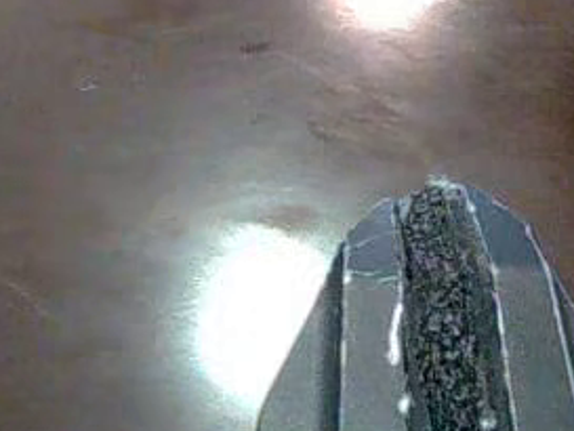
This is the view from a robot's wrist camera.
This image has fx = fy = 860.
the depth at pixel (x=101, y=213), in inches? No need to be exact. approx. 9 in
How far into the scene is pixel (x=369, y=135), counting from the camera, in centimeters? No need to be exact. approx. 24 cm
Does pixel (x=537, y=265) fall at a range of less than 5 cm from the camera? nope
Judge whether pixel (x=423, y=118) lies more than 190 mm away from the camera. yep
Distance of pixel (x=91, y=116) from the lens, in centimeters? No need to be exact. approx. 26 cm
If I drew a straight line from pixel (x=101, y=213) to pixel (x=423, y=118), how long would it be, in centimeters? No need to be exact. approx. 9 cm
